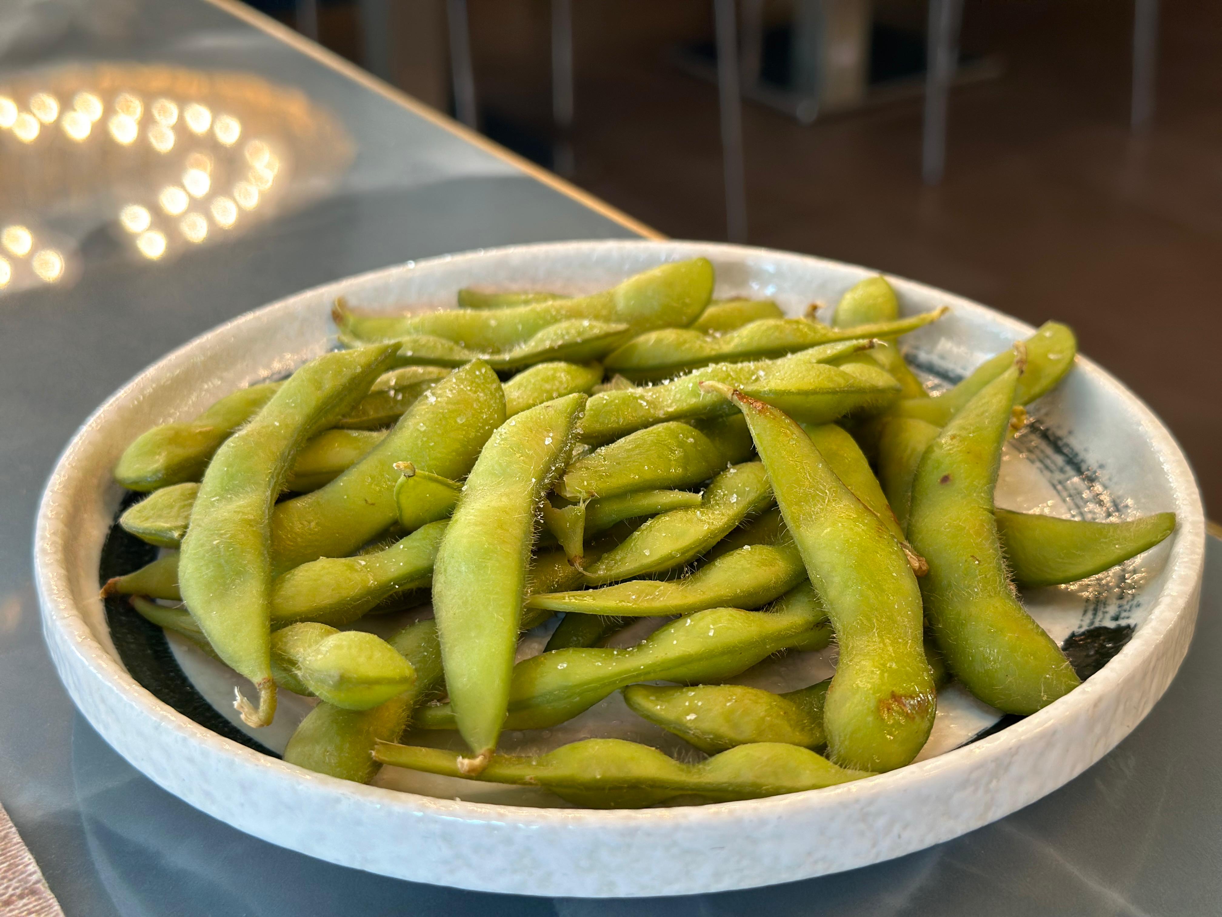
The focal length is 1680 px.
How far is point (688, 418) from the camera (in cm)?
30.9
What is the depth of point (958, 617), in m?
0.279
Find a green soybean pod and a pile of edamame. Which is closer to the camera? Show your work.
Green soybean pod: at (642, 772), depth ≈ 24.9 cm
Pile of edamame: at (616, 537), depth ≈ 29.9 cm
Depths: 24.9 < 29.9
Closer: green soybean pod
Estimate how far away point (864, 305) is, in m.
0.370
